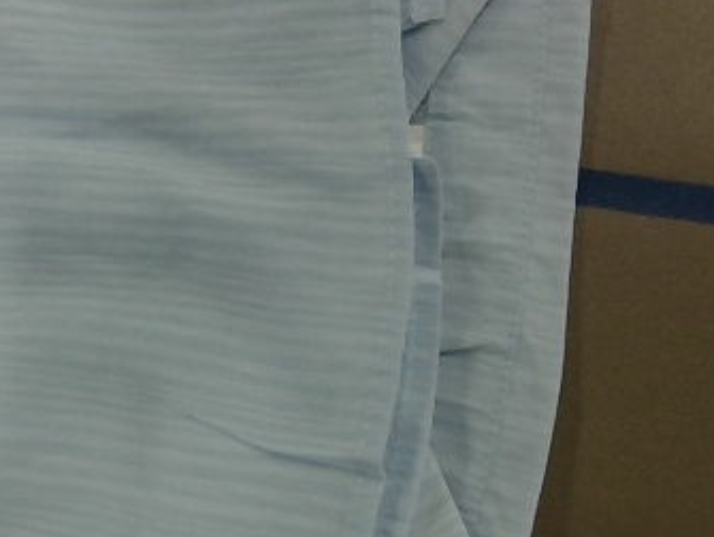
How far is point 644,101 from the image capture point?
26.2 cm

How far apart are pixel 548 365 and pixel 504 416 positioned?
17mm

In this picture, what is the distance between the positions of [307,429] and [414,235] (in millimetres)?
58

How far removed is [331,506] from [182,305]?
67mm

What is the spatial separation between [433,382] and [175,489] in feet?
0.244

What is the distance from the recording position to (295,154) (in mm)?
268

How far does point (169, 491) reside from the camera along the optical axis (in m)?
0.259

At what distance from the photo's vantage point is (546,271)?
256 millimetres

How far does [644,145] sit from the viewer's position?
0.260 m

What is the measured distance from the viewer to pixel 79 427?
10.40 inches

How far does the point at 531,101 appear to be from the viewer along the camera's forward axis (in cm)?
26.4

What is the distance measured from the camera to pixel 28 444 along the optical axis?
10.40 inches

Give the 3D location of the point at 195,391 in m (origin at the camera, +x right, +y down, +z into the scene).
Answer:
(-0.044, 0.033, 0.262)

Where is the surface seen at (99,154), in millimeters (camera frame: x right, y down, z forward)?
(-72, -32, 272)

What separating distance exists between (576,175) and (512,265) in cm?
2.9

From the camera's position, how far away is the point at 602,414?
9.91 inches

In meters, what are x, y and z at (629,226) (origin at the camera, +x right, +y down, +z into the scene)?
(0.070, -0.011, 0.258)

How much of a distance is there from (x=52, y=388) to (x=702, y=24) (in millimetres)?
198
